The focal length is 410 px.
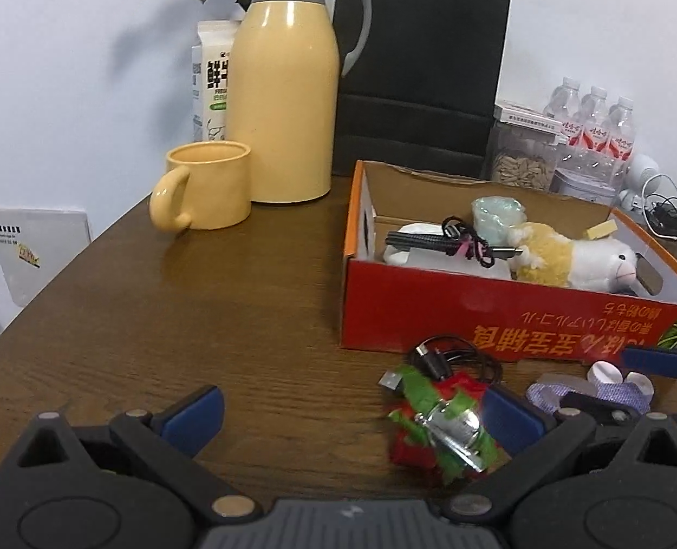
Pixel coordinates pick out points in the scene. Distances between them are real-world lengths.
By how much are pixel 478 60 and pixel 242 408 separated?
54.6 cm

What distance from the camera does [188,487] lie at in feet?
0.206

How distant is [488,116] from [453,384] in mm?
480

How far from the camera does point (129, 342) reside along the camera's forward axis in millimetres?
262

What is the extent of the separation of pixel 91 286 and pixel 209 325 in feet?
0.440

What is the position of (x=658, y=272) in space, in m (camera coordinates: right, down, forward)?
(0.332, -0.005, 0.324)

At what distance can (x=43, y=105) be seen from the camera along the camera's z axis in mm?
682

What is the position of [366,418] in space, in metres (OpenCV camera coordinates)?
(0.016, 0.084, 0.225)

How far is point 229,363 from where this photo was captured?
0.256m

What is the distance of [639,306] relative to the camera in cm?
23.3

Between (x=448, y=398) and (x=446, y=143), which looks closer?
(x=448, y=398)

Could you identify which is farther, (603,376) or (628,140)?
(628,140)

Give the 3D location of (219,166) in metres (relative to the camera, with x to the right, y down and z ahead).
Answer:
(-0.120, -0.109, 0.387)

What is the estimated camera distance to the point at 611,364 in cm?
26.6

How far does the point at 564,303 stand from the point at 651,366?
8.3cm

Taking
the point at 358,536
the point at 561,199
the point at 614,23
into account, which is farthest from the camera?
the point at 614,23

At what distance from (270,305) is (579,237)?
391 mm

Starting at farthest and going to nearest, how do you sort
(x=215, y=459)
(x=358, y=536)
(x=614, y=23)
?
(x=614, y=23)
(x=215, y=459)
(x=358, y=536)

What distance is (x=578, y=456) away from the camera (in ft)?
0.245

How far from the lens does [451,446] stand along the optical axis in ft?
0.584

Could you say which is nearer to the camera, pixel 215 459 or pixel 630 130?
pixel 215 459

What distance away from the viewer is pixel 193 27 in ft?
1.990

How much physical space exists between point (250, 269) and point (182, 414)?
0.259 m
